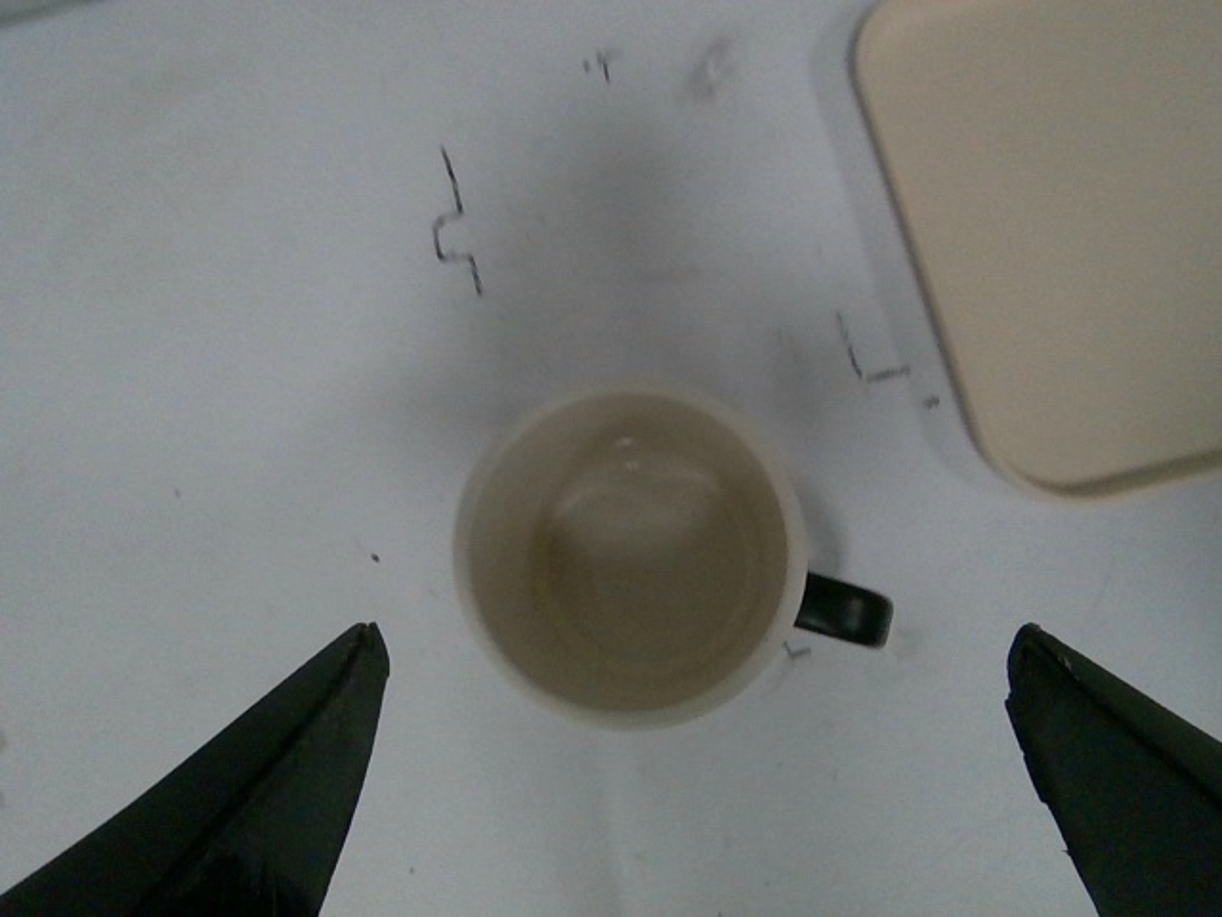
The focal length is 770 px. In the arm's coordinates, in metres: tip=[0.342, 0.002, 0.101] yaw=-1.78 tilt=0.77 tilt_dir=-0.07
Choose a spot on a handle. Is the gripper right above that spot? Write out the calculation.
Handle: pixel (837, 610)
Going straight down, the gripper lands at: (691, 646)
Offset right in the picture ≈ 0.040 m
Offset up in the picture ≈ 0.009 m
Picture right, in the arm's axes = (cos(yaw), sin(yaw)) = (cos(-1.78), sin(-1.78)) = (-0.208, -0.978)
Picture up, in the arm's axes = (-sin(yaw), cos(yaw)) = (0.978, -0.208)
Move = offset right * picture right + offset up * picture up = 0.040 * (-0.208, -0.978) + 0.009 * (0.978, -0.208) = (0.000, -0.041) m
Goal = tip + move = (0.342, 0.002) + (0.000, -0.041) = (0.342, -0.039) m
Length of the move = sqrt(0.000^2 + (-0.041)^2) = 0.041 m
Lined up (within 0.02 m)? 0.041 >= 0.02, so no
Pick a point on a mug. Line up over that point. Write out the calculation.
Mug: pixel (634, 577)
Going straight down, the gripper lands at: (691, 646)
Offset right in the picture ≈ -0.021 m
Offset up in the picture ≈ 0.024 m
Picture right, in the arm's axes = (cos(yaw), sin(yaw)) = (cos(-1.78), sin(-1.78)) = (-0.208, -0.978)
Picture up, in the arm's axes = (-sin(yaw), cos(yaw)) = (0.978, -0.208)
Move = offset right * picture right + offset up * picture up = -0.021 * (-0.208, -0.978) + 0.024 * (0.978, -0.208) = (0.028, 0.016) m
Goal = tip + move = (0.342, 0.002) + (0.028, 0.016) = (0.370, 0.018) m
Length of the move = sqrt(0.028^2 + 0.016^2) = 0.032 m
Already lined up (within 0.02 m)? 0.032 >= 0.02, so no
